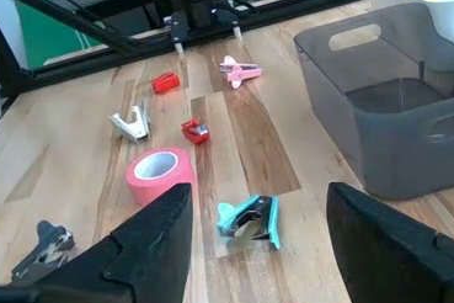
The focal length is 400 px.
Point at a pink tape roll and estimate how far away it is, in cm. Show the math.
Location: (161, 170)
Edge pixels: (128, 185), (190, 162)
Size in the image = √((190 − 128)² + (185 − 162)²) = 66 px
True size ≈ 5.9 cm
Distance = focal length × true size ÷ size in the image = 400 × 5.9 ÷ 66 = 35.8 cm
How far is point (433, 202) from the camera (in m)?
0.288
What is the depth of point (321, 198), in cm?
32.0
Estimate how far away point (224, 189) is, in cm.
36.0
